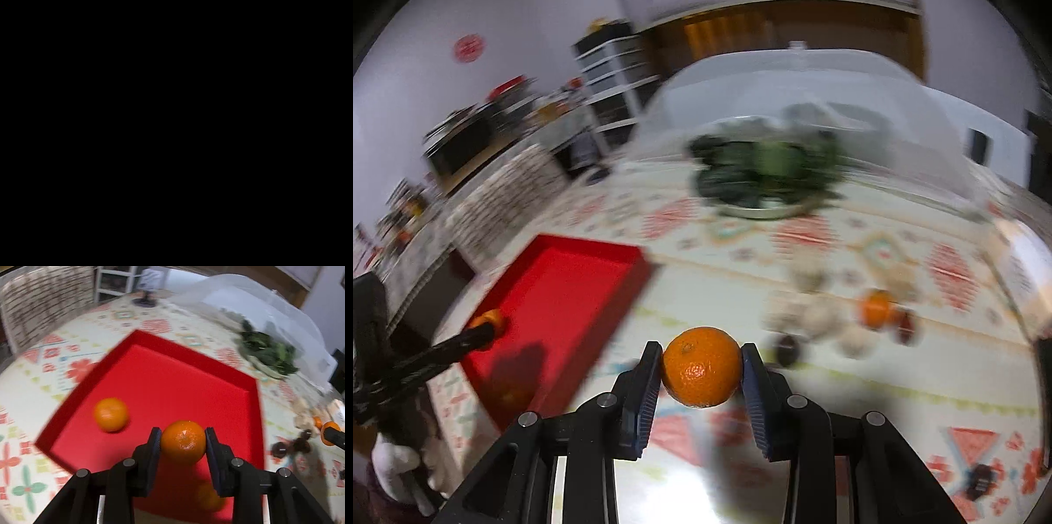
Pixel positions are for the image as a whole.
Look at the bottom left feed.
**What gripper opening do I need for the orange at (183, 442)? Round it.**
My estimate is 3cm.

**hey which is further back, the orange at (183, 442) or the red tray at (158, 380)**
My answer is the red tray.

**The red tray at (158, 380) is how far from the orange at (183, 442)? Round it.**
The distance is about 15cm.

